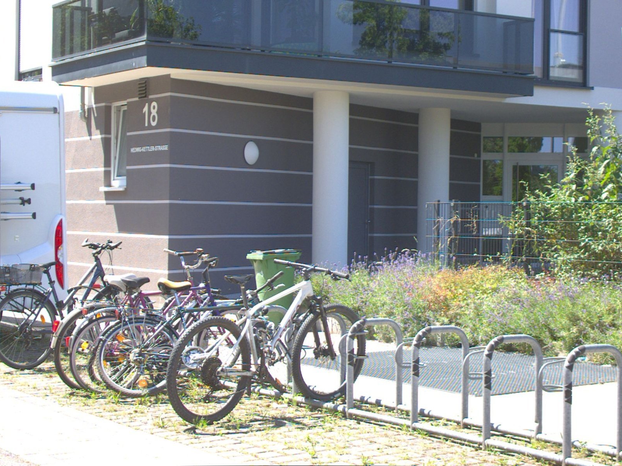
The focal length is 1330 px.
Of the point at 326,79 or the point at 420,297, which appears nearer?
the point at 420,297

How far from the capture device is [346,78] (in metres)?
20.2

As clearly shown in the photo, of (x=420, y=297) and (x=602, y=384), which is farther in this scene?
(x=420, y=297)

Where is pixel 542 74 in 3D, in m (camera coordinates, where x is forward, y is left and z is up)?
(21.61, -3.75, 2.55)

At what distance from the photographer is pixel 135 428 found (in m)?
8.71

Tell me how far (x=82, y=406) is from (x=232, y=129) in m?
10.6

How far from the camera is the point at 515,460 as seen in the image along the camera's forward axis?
749cm

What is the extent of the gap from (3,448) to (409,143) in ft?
56.1

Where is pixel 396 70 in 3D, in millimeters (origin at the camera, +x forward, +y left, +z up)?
(20068, -1285, 2429)

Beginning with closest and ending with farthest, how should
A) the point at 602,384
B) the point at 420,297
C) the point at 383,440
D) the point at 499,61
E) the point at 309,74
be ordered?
the point at 383,440 → the point at 602,384 → the point at 420,297 → the point at 309,74 → the point at 499,61

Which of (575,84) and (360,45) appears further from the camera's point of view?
(575,84)

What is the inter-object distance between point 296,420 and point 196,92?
1094cm

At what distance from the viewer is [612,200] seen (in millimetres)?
14788

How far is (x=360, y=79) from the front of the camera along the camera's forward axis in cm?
2054

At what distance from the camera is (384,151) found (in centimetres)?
2365

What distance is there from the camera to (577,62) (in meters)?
23.8

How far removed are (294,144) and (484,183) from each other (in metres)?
6.78

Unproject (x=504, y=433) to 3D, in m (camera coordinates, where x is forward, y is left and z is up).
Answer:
(8.43, -1.22, -1.26)

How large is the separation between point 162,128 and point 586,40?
8479 mm

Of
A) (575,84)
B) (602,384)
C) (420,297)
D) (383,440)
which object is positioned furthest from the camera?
(575,84)

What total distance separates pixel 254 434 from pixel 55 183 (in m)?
6.34

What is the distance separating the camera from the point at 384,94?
882 inches

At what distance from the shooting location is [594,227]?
14.4 m
